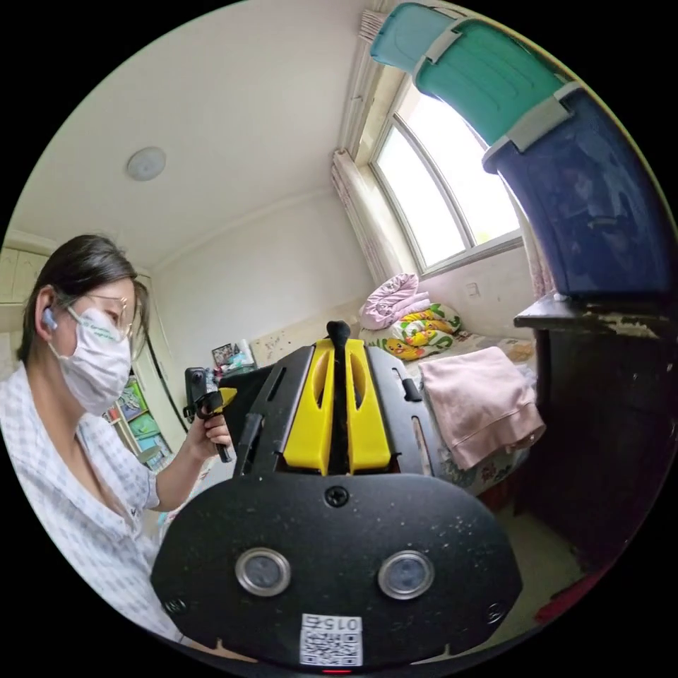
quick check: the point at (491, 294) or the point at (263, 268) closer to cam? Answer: point at (491, 294)
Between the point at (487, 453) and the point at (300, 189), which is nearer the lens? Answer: point at (487, 453)
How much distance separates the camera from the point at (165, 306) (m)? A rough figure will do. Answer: 2.6
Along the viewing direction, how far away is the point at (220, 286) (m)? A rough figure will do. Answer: 2.7
